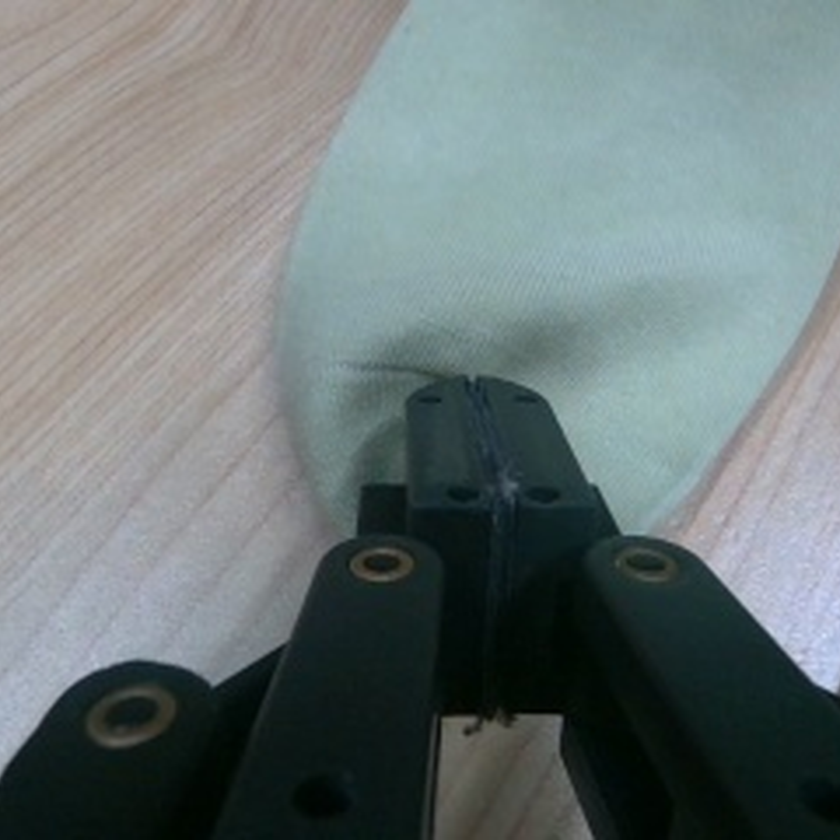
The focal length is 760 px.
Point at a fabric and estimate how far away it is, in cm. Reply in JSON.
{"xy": [582, 201], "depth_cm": 11.7}
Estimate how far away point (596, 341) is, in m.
0.104
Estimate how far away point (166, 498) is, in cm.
11.3
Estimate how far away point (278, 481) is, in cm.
11.1
